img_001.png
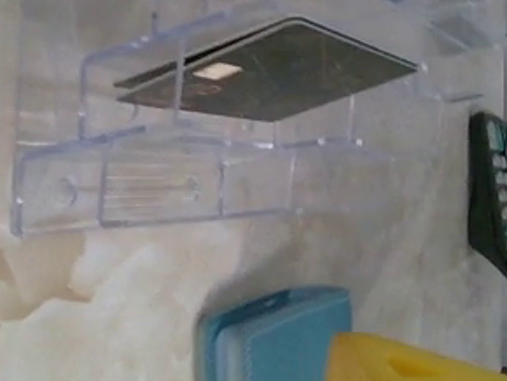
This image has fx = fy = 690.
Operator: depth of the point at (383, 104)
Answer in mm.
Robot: 414 mm
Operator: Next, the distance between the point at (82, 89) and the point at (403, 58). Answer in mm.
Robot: 94 mm
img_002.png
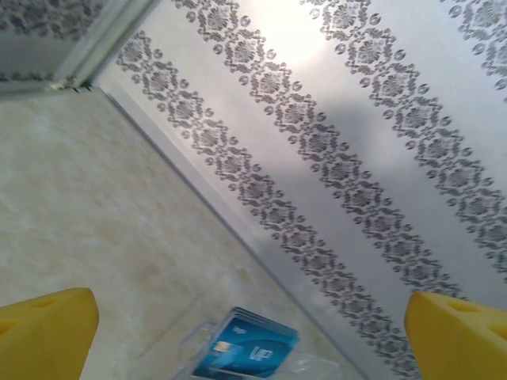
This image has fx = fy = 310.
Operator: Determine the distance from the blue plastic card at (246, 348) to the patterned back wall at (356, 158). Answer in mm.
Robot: 347 mm
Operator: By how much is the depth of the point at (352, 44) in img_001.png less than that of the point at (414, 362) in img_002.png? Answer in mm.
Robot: 441 mm
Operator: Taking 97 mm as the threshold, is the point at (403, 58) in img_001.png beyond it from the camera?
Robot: Yes
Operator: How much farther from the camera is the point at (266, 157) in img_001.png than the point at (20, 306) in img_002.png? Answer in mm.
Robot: 216 mm
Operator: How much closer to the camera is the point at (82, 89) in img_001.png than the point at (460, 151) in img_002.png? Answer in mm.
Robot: 264 mm
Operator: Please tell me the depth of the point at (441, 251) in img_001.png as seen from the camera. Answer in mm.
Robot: 521 mm
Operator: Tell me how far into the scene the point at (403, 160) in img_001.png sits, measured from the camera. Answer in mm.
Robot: 445 mm
